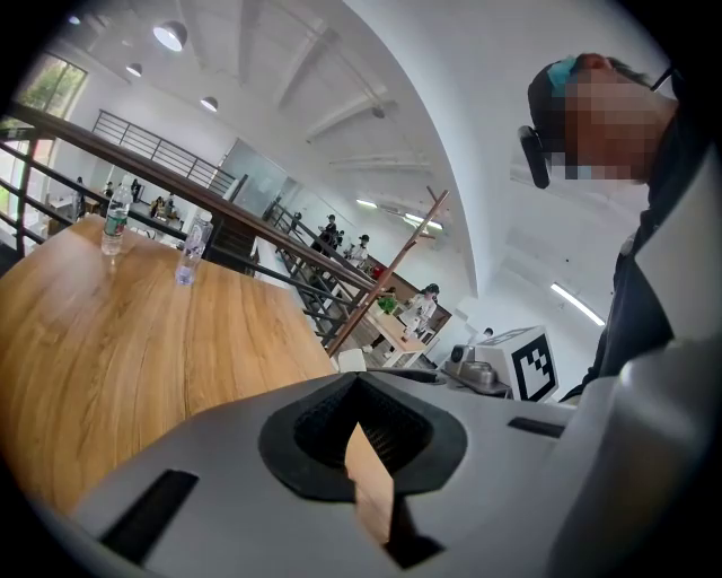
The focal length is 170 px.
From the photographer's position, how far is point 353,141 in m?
3.121

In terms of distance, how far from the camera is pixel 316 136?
3487 millimetres

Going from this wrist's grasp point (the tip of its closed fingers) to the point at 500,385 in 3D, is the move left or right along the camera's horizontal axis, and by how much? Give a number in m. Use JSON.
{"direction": "right", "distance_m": 0.103}

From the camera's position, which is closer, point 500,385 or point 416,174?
point 500,385

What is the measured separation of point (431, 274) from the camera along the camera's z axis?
4.259 metres

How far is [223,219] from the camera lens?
0.600 metres

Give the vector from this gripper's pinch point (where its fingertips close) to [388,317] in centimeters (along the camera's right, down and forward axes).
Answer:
(32.8, 26.3, 171.9)

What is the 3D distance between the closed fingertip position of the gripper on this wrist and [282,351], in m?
0.459

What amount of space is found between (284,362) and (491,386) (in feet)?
1.593

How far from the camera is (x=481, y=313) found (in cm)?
337.7

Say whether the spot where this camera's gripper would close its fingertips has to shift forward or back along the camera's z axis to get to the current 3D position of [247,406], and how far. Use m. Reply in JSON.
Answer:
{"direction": "back", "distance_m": 0.050}

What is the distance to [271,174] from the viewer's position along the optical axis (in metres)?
4.231

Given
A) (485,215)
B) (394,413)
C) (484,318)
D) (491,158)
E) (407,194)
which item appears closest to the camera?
(394,413)

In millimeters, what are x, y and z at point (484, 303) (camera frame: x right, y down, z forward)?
(2908, 326, 3385)

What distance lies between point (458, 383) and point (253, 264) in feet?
3.101

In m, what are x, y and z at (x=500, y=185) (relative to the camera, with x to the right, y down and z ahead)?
(1.822, -1.324, 1.603)

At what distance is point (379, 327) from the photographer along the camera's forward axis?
1500mm

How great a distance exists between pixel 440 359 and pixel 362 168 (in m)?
5.205

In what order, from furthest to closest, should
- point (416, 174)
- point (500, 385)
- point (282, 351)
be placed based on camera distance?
point (416, 174) → point (282, 351) → point (500, 385)

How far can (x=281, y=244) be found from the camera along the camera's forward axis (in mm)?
811

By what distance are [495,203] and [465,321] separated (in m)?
2.674

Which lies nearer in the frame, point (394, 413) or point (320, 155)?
point (394, 413)

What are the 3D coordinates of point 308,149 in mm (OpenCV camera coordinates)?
(-1438, -4069, 4048)

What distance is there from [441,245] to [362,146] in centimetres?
315.6

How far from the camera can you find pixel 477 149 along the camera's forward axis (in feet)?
3.576

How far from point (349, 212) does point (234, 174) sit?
3647 millimetres

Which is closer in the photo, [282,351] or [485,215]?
[282,351]
